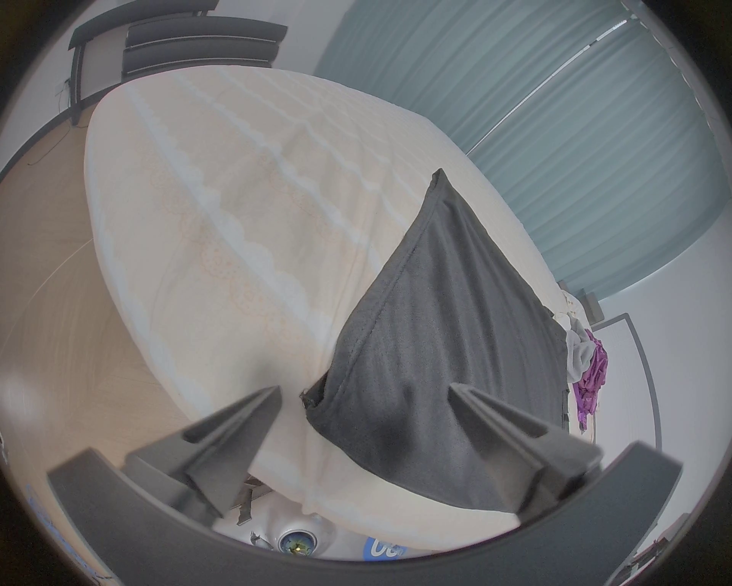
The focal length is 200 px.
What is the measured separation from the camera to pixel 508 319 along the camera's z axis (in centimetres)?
24.3

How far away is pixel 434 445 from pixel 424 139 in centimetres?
72.6

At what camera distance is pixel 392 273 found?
157 mm

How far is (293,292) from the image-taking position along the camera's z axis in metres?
0.114

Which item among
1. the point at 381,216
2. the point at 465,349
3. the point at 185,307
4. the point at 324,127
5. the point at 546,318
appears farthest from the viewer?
the point at 546,318

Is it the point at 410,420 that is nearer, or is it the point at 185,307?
the point at 185,307

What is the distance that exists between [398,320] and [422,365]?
3.6 centimetres

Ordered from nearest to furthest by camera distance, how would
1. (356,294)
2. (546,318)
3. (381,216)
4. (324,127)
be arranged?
(356,294), (381,216), (324,127), (546,318)

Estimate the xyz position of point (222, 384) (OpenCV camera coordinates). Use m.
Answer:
(-0.070, 0.045, 0.078)

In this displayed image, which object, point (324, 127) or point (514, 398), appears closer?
point (514, 398)

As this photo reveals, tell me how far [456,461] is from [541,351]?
12.69 inches

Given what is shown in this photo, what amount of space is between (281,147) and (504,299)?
34.5cm

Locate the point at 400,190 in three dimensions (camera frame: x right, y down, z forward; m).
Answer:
(0.046, -0.134, 0.239)

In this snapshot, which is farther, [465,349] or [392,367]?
[465,349]

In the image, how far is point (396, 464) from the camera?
0.294ft

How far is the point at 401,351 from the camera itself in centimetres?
12.8

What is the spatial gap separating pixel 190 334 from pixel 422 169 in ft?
1.357

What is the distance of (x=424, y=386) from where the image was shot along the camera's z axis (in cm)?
12.4

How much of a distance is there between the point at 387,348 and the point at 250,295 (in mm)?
88

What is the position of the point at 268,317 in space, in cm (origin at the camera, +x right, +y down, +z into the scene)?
(-5.2, 1.3, 10.1)

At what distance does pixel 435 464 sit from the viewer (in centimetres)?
9.9

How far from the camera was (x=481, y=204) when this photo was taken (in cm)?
48.4

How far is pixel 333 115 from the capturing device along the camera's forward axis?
0.257m
